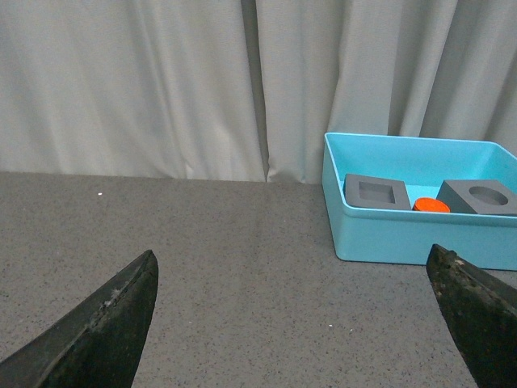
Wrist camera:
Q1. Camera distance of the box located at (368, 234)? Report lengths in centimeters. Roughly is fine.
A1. 43

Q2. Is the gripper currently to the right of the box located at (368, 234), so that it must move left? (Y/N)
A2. N.

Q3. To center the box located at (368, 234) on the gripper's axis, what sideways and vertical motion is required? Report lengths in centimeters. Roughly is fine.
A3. right: 14, then down: 19

